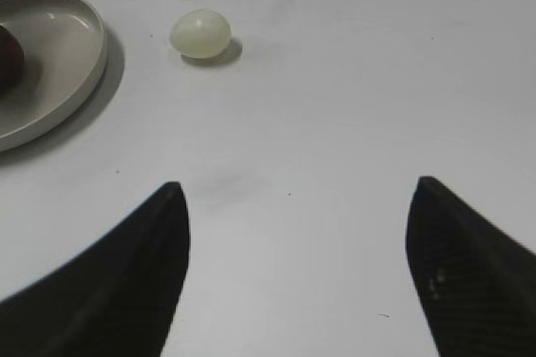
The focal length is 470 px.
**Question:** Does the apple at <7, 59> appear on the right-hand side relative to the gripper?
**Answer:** no

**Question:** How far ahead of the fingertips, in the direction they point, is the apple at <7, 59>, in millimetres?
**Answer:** 308 mm

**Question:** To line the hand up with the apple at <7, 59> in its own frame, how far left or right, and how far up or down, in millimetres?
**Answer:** left 253 mm, down 49 mm

